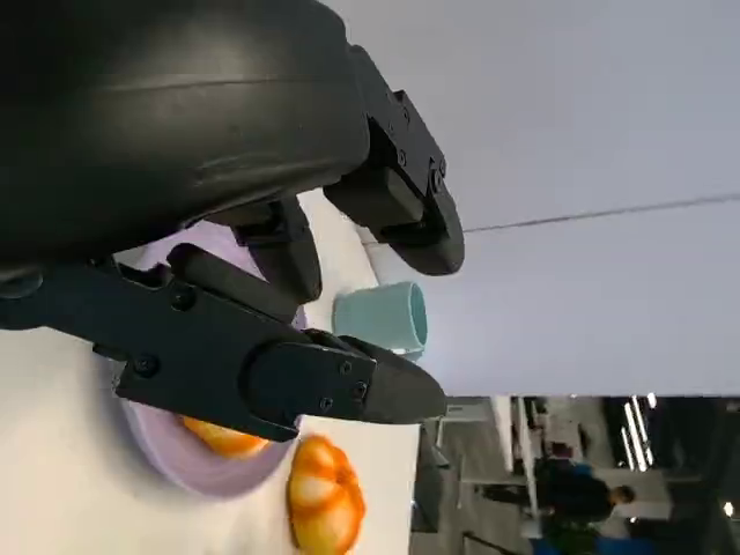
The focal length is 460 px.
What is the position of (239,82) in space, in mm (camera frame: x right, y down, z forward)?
(-19, -28, 64)

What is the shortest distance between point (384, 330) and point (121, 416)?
0.981 feet

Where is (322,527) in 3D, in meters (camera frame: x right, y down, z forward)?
(-0.047, 0.215, 0.389)

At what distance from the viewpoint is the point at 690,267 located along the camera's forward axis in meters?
0.563

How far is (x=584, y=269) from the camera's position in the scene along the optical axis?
1.981ft

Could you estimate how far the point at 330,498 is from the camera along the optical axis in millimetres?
400

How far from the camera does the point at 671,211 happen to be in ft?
1.701

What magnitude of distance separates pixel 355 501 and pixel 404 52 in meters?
0.449

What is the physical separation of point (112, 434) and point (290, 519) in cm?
20.8

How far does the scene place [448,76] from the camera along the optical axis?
0.476m

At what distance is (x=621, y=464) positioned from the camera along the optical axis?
4.171 meters

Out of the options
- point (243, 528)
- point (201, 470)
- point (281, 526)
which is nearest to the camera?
point (201, 470)

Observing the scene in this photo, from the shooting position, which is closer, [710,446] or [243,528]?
[243,528]

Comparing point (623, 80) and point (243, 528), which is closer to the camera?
point (243, 528)

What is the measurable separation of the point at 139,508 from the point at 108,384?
75 millimetres

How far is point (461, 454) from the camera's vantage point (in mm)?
4074

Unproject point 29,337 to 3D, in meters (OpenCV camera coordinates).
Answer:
(-0.169, 0.028, 0.220)

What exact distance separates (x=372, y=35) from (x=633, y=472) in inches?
187.94

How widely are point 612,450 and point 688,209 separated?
449.1 cm

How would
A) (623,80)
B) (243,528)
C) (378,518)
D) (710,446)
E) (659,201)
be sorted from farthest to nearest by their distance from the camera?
(710,446) → (378,518) → (659,201) → (623,80) → (243,528)

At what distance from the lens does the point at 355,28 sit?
0.466m

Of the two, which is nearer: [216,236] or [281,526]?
[216,236]

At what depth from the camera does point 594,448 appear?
429.9cm
